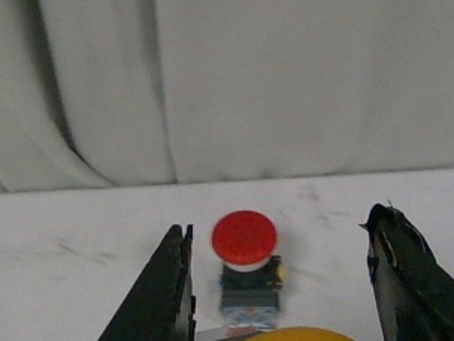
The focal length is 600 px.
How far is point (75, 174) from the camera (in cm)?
45.8
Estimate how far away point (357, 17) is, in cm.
35.3
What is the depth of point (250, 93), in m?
0.39
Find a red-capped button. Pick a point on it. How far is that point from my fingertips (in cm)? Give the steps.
Where the fingertips would meet: pixel (253, 235), depth ≈ 10.0 cm
Red-capped button: pixel (244, 235), depth ≈ 33.5 cm
Forward = object depth - fingertip depth = 33.5 - 10.0 = 23.5 cm
Right of the fingertips ≈ 1.3 cm
Down from the fingertips ≈ 5.3 cm
Total distance = √(forward² + right² + down²) = √(23.5² + 1.3² + 5.3²) = 24.1 cm
